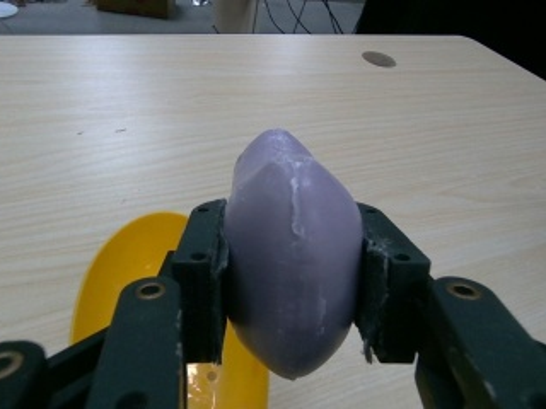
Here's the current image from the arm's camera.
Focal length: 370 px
> Next: the yellow dish at (123, 273) or the spot at (338, 109), which is closer to the camera?
The yellow dish at (123, 273).
> I need to know which is nearer the camera, the spot at (258, 372) or the spot at (323, 389).
The spot at (258, 372).
> Determine whether the spot at (21, 46) is located at a distance greater than 70 cm from the camera.
No.
> What's the depth of the spot at (342, 322) in this frame (centimetres)? Roughly is fine.
Around 8 cm.
